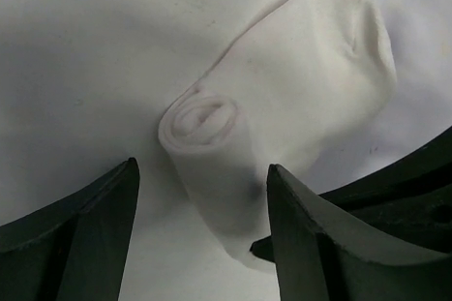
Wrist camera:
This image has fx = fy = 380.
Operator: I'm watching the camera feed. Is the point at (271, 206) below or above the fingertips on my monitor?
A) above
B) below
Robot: B
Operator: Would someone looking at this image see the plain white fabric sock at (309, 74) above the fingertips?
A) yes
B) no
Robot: A
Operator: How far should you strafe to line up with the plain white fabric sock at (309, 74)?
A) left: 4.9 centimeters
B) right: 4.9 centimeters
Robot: B
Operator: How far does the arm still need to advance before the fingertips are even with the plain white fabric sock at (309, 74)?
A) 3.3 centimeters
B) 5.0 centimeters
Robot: B
